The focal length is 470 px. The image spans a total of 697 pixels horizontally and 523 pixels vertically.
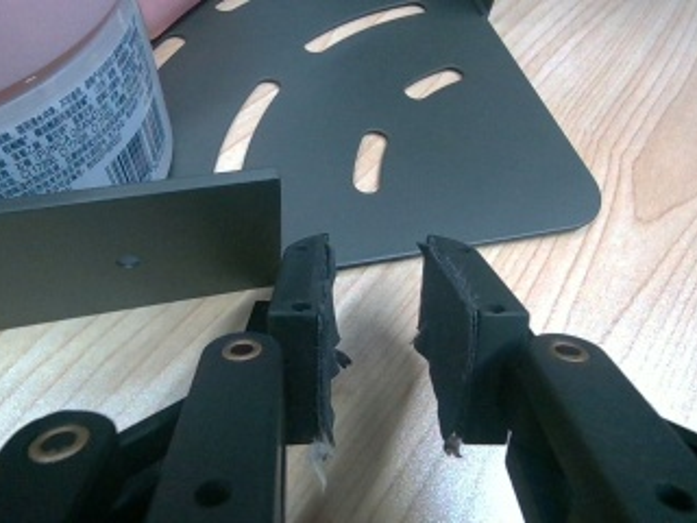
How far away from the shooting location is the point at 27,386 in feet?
0.33

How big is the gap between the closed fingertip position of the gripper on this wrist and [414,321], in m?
0.01

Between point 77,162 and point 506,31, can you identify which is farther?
point 506,31

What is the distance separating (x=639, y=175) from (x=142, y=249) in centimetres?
15.1

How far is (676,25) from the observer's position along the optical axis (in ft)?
0.67

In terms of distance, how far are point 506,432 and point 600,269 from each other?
0.08 meters

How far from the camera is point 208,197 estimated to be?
0.09 m

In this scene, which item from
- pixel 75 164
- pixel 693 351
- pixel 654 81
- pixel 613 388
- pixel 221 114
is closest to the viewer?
pixel 613 388

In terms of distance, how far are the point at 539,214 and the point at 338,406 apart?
3.20 inches

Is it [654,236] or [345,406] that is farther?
[654,236]

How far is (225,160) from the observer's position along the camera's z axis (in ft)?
0.45

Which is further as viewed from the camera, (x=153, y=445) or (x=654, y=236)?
(x=654, y=236)

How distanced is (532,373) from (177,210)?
6.6 cm

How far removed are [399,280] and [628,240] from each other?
7.1cm

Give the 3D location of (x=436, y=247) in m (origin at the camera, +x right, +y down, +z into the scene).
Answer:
(0.017, -0.003, 0.091)

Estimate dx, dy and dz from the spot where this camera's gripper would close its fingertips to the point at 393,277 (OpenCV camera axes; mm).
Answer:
(6, -3, 11)

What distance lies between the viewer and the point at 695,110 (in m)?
0.18

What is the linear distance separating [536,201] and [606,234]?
2.2cm

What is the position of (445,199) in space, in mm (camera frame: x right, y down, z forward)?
(28, -18, 139)

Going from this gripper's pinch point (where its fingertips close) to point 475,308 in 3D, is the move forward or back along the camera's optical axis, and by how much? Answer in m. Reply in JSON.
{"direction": "back", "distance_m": 0.042}

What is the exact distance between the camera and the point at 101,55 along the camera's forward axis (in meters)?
0.09

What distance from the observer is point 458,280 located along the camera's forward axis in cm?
8.0

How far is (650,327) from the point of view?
125mm

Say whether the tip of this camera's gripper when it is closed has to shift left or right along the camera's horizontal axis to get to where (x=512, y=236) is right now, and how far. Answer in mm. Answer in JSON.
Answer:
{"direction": "right", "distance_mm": 40}

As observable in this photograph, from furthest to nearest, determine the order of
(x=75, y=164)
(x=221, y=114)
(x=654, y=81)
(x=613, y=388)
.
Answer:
(x=654, y=81), (x=221, y=114), (x=75, y=164), (x=613, y=388)

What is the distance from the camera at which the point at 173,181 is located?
0.08 meters

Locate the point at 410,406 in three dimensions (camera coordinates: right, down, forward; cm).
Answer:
(1.4, 3.3, 10.8)
